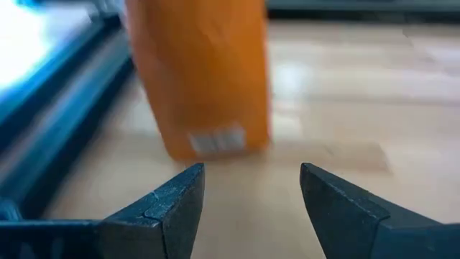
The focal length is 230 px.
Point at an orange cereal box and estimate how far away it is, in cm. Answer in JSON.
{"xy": [205, 79], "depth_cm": 10.6}
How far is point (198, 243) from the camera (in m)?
0.12
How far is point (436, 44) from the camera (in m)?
0.24
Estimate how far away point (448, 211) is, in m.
0.13
